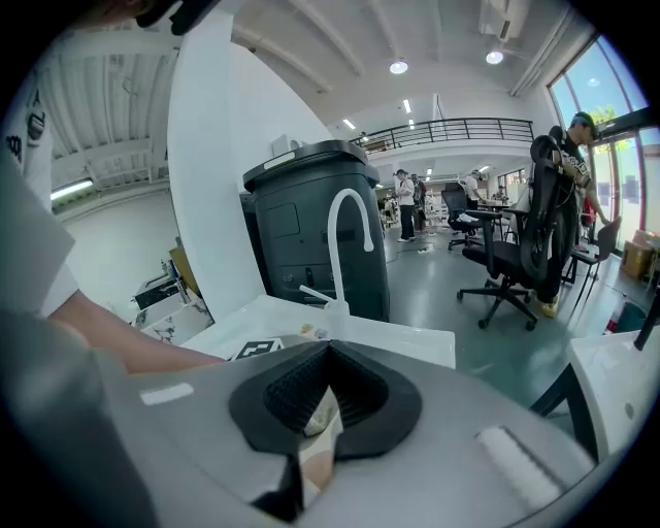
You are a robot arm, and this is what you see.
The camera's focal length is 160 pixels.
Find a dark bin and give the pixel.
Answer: (308, 216)
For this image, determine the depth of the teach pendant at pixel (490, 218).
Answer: no teach pendant in this image
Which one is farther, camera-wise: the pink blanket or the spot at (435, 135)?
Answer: pink blanket not found
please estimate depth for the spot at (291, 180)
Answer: around 52.1 centimeters
